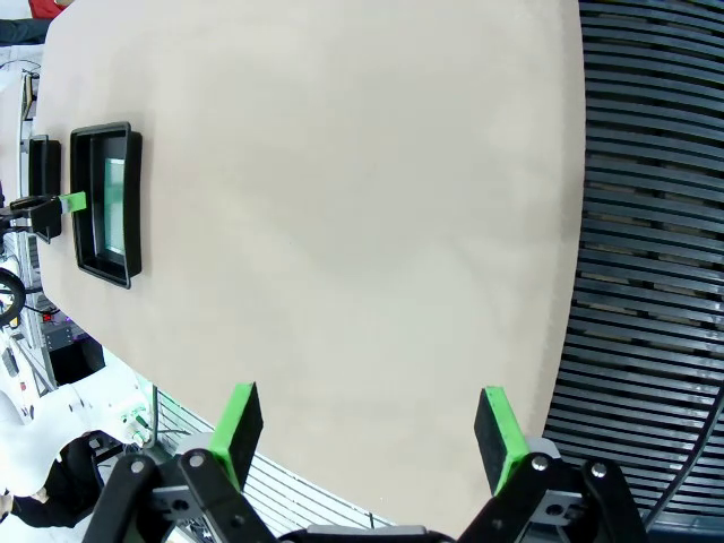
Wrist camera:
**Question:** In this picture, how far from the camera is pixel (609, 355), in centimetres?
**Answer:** Estimated at 20.1 centimetres.

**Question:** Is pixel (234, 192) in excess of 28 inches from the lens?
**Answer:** No.

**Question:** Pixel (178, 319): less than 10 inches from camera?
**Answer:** No.

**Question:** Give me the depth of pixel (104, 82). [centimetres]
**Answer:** It's roughly 42.2 centimetres from the lens.

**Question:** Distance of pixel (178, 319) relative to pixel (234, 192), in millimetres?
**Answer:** roughly 174 millimetres

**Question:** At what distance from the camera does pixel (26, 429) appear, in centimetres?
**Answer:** It's 56.7 centimetres away.

